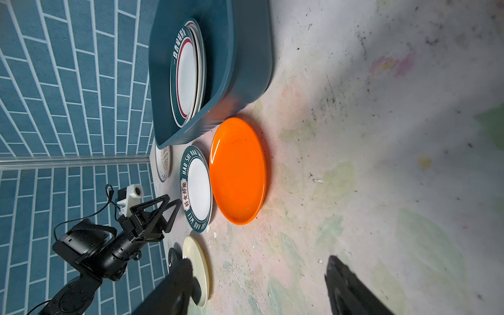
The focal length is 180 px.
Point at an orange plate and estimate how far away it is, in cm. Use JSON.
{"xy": [237, 156], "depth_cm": 28.3}
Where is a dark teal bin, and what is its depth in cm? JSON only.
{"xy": [233, 22], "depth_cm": 15.9}
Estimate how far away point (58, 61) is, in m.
0.45
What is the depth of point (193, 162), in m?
0.43
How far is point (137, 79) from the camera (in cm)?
56.6
